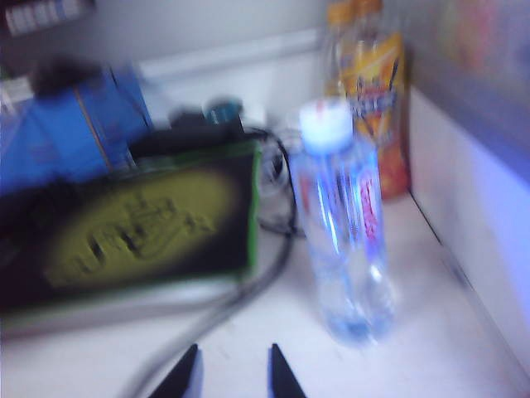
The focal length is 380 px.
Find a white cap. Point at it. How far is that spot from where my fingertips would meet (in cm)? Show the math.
Where the fingertips would meet: at (234, 344), depth ≈ 9.6 cm
White cap: at (326, 123), depth ≈ 22.0 cm
Forward = object depth − fingertip depth = 22.0 − 9.6 = 12.4 cm
Right of the fingertips ≈ 4.2 cm
Down from the fingertips ≈ -8.0 cm
Total distance = √(forward² + right² + down²) = √(12.4² + 4.2² + (-8.0)²) = 15.3 cm
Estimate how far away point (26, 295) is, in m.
0.344
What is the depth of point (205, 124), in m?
0.548
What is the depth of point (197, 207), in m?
0.406
